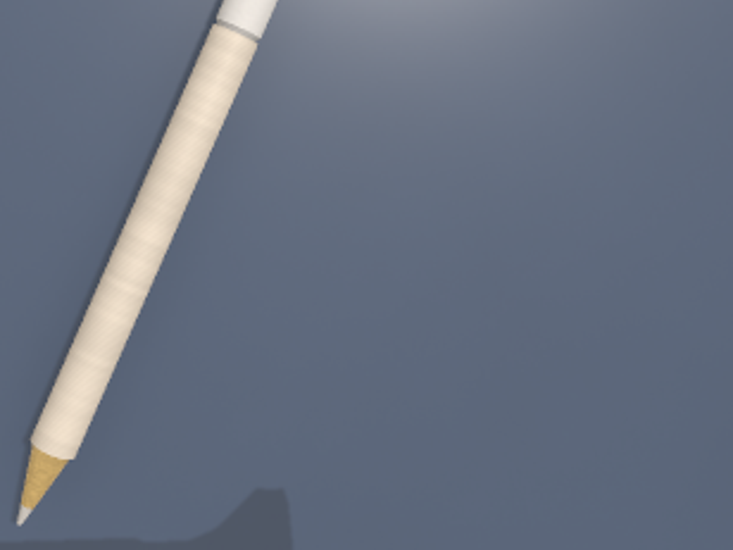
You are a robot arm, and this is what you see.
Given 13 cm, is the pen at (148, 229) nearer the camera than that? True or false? false
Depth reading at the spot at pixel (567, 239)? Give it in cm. approximately 23.6 cm
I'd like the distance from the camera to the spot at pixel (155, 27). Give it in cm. approximately 21.2 cm
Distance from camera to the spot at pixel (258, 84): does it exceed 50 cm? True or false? false
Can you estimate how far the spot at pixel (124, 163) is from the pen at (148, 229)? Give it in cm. approximately 1.4 cm
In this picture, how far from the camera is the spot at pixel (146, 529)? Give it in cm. approximately 22.7 cm
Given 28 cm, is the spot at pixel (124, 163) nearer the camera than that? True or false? true
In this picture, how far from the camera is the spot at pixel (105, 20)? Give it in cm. approximately 21.0 cm
